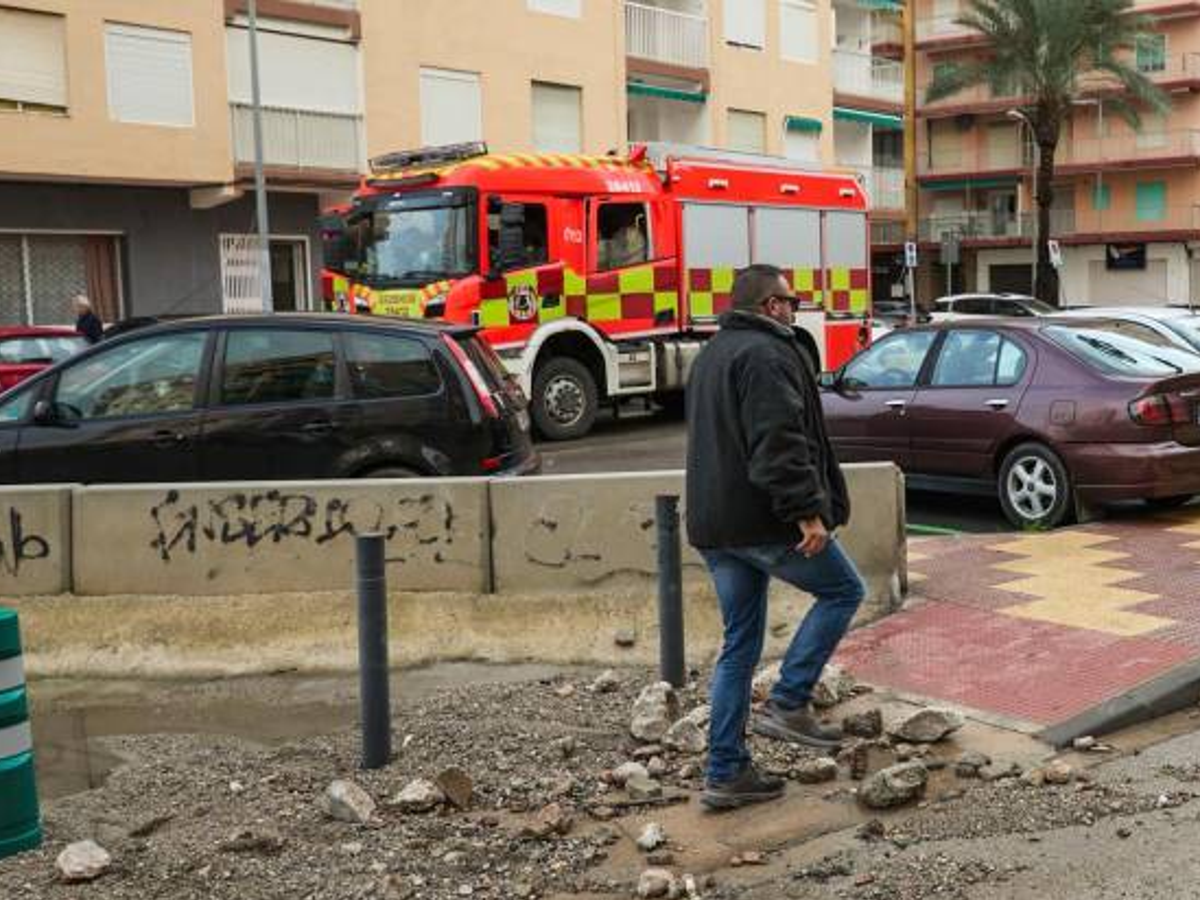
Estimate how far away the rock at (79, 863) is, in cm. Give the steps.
Edge pixels: (54, 860), (113, 860)
Actual size: about 17.9 cm
Apparent size = 113 - 54 = 59 px
Focal length: about 1480 px
Distance from the camera = focal length * actual size / apparent size = 1480 * 17.9 / 59 = 449.0 cm
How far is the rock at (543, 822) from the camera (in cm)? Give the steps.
Edge pixels: (520, 832), (570, 813)
Actual size: about 17.3 cm
Apparent size = sqrt((570 - 520)^2 + (832 - 813)^2) = 53 px
Distance from the camera = focal length * actual size / apparent size = 1480 * 17.3 / 53 = 483.1 cm
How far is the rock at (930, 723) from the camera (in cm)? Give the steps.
Edge pixels: (894, 726), (961, 726)
Actual size: about 25.4 cm
Apparent size = 961 - 894 = 67 px
Distance from the camera = focal length * actual size / apparent size = 1480 * 25.4 / 67 = 561.1 cm
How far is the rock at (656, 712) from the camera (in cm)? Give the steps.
Edge pixels: (654, 681), (653, 743)
Actual size: about 24.4 cm
Apparent size = sqrt((654 - 653)^2 + (743 - 681)^2) = 62 px
Distance from the camera = focal length * actual size / apparent size = 1480 * 24.4 / 62 = 582.5 cm
